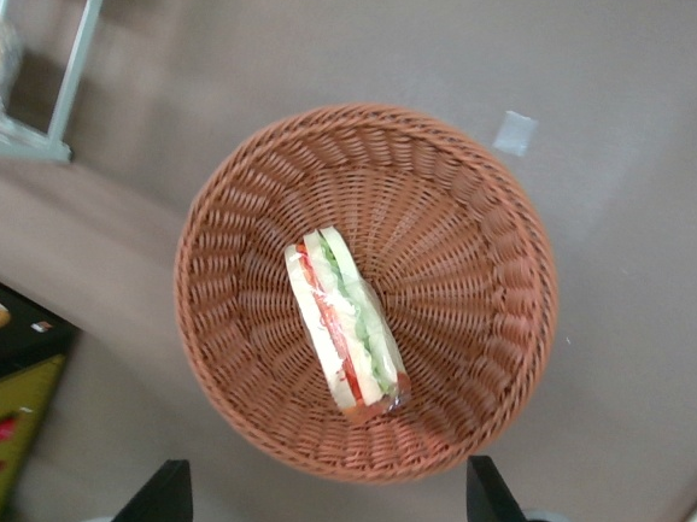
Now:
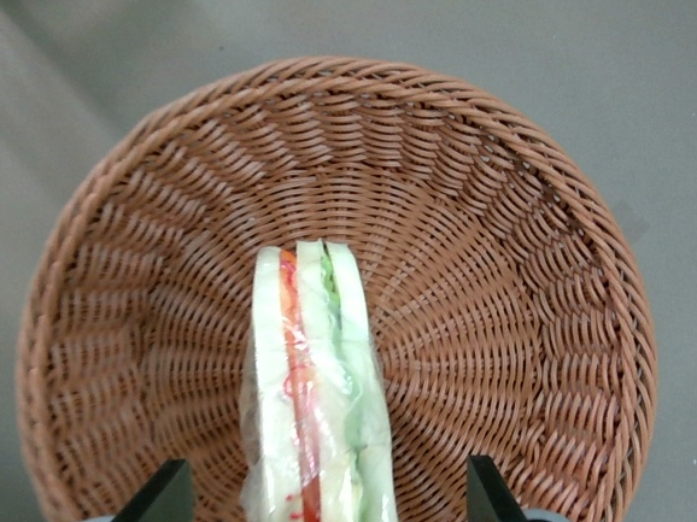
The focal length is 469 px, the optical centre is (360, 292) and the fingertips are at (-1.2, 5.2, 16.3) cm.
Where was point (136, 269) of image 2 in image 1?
[232, 244]
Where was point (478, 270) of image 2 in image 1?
[450, 228]
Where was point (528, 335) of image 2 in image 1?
[486, 273]
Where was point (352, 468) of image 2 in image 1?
[363, 349]
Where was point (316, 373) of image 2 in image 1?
[334, 309]
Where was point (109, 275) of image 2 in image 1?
[217, 249]
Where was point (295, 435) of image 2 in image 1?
[331, 343]
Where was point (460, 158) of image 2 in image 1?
[428, 158]
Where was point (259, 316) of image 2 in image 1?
[296, 289]
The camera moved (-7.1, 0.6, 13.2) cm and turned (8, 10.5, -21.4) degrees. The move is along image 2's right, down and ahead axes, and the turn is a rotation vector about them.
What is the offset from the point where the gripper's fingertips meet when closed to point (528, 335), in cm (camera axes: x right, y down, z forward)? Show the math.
In image 1: (486, 273)
Lens distortion: small
With the camera's turn undone = (486, 273) rotated by (-8, -10.5, 21.4) degrees = (386, 368)
Disparity in x = 386 − 528 = -142 px
Pixels from centre = 386 − 360 = 26 px
Depth = (focal length × move right − pixels from centre × move ahead) / disparity = (469 × (-7.1) − 26 × 13.2) / (-142) = (-3329.9 − 343.2) / (-142) = -3673.1 / (-142) = 25.9 cm
Right of the camera = (x − centre x) × depth / focal length = (528 − 360) × 25.9 / 469 = 9.3 cm
Down from the camera = (y − centre y) × depth / focal length = (335 − 292) × 25.9 / 469 = 2.4 cm
Offset = (right, down, depth) − fingertips = (9.3, 2.4, 25.9) − (-1.2, 5.2, 16.3) = (10.5, -2.8, 9.6) cm
If I closed now, would that point be between the fingertips? no
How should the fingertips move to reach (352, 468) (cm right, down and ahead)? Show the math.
In image 1: (363, 349)
Lens distortion: small
With the camera's turn undone = (363, 349) rotated by (-8, -10.5, 21.4) degrees = (242, 398)
Disparity in x = 242 − 352 = -110 px
Pixels from centre = 242 − 360 = -118 px
Depth = (focal length × move right − pixels from centre × move ahead) / disparity = (469 × (-7.1) − (-118) × 13.2) / (-110) = (-3329.9 − (-1557.6)) / (-110) = -1772.3 / (-110) = 16.1 cm
Right of the camera = (x − centre x) × depth / focal length = (352 − 360) × 16.1 / 469 = -0.3 cm
Down from the camera = (y − centre y) × depth / focal length = (468 − 292) × 16.1 / 469 = 6.0 cm
Offset = (right, down, depth) − fingertips = (-0.3, 6.0, 16.1) − (-1.2, 5.2, 16.3) = (0.9, 0.8, -0.2) cm
If I closed now, would that point be between the fingertips? yes
